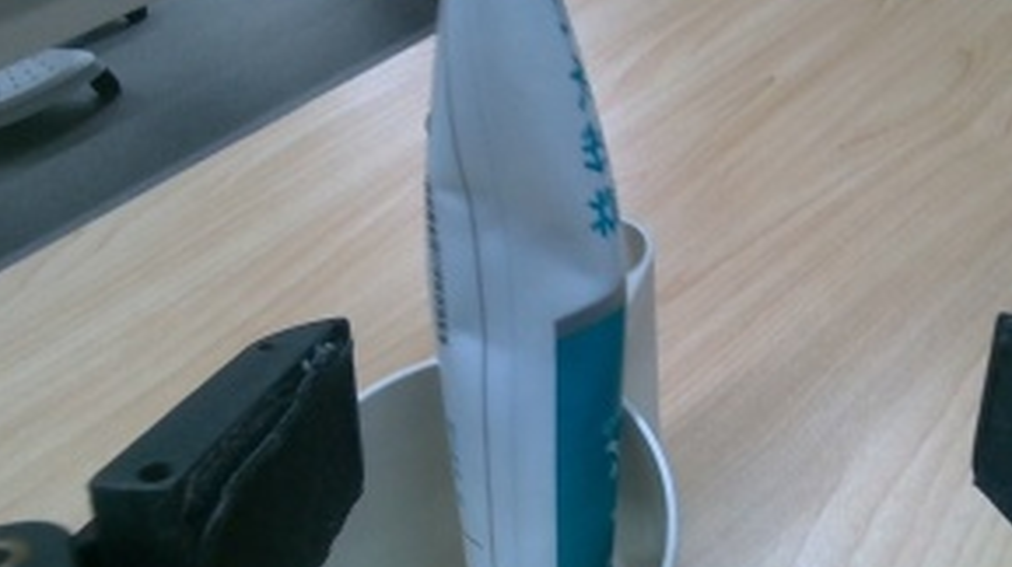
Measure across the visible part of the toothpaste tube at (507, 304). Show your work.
Real size ≈ 3.3 cm
Opposite edges: (437, 309), (622, 298)
Size in pixels = √((622 − 437)² + (309 − 298)²) = 185 px
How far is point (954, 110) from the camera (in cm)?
34.3
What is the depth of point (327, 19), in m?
1.689
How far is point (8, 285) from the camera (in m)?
0.343
